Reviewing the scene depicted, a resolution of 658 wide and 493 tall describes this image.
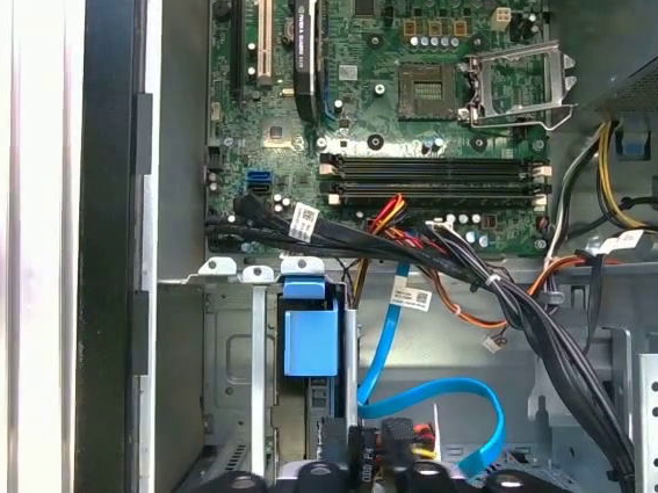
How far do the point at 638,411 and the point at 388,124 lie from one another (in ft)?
0.766

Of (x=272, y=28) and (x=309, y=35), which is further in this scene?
(x=272, y=28)

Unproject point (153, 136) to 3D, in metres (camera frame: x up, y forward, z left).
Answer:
(0.042, 0.179, 0.067)

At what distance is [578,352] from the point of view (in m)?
0.239

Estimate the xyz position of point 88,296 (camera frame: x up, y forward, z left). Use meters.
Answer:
(-0.018, 0.168, 0.088)

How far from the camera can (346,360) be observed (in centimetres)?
19.4

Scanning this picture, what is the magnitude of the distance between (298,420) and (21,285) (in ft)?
0.897

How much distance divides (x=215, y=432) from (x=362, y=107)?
259 mm

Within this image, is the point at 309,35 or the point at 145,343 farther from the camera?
the point at 309,35

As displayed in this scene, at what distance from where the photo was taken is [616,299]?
0.247 meters

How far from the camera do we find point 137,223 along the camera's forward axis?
6.85 inches

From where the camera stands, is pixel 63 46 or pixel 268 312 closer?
pixel 268 312

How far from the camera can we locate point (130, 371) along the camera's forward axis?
17.0 cm

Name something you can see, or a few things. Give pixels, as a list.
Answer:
- loose blue flat wire [432, 391]

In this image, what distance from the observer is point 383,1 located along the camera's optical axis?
342mm

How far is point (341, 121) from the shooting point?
1.091 feet

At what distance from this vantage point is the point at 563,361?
8.80 inches

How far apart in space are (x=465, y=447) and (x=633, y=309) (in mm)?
164
